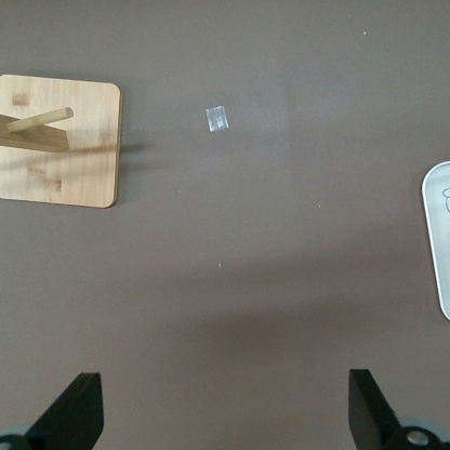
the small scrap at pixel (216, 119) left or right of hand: left
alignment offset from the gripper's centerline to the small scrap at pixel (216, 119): 38 mm to the left; 160 mm up
